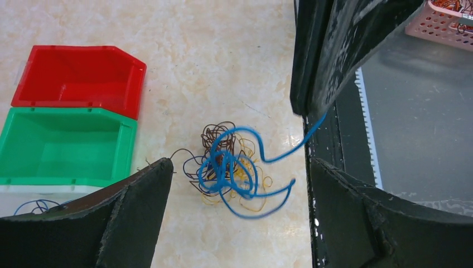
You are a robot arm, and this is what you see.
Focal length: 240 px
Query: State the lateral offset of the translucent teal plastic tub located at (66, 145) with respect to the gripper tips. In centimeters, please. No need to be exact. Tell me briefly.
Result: Best guess: 32 cm left.
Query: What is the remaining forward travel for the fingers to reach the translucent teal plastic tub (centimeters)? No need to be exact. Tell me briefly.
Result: Close to 18 cm.
